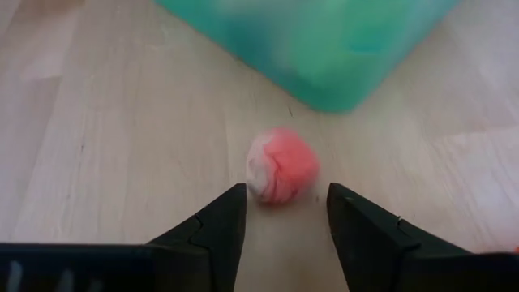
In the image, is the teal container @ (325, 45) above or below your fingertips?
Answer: above
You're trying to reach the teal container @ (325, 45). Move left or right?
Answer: right
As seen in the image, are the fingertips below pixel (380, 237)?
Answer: no
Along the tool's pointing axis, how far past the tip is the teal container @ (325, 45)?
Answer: approximately 6 mm
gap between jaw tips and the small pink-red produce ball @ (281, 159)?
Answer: approximately 19 mm
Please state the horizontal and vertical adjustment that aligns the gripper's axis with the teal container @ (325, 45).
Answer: 13 mm to the right and 58 mm up
